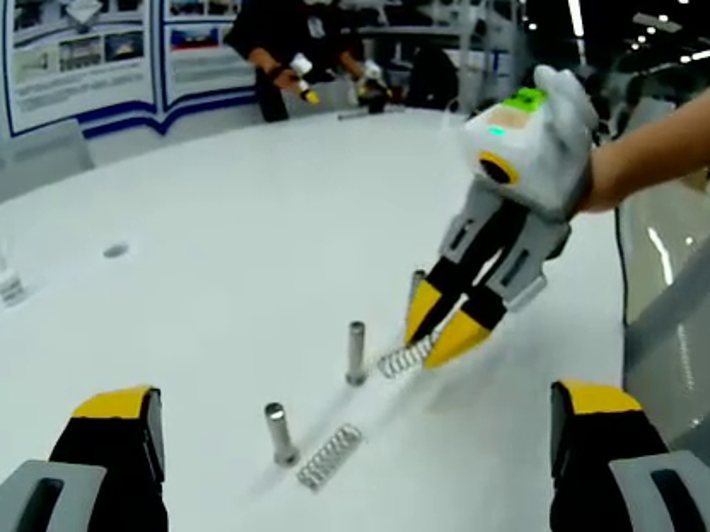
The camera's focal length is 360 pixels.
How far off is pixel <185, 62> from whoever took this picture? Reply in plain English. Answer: The photo places pixel <185, 62> at a depth of 183.2 cm.
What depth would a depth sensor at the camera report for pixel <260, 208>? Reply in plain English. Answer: The camera is separated from pixel <260, 208> by 56.9 cm.
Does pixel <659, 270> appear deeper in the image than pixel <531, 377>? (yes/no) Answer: Yes.
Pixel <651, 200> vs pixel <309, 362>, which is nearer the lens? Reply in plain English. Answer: In the depth comparison of pixel <651, 200> and pixel <309, 362>, the closer one is pixel <309, 362>.
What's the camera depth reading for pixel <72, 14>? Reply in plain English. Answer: Pixel <72, 14> appears at a camera distance of 111.5 cm.
